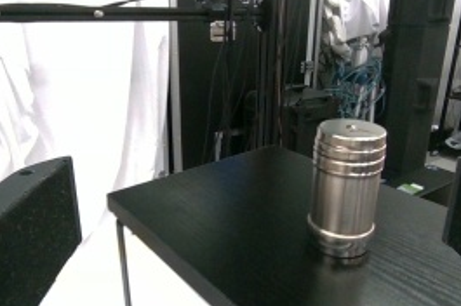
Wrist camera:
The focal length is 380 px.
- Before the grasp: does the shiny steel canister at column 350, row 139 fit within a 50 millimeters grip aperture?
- yes
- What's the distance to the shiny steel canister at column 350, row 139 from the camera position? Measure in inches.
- about 8.3 inches
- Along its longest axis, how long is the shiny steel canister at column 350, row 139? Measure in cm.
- about 8.4 centimeters
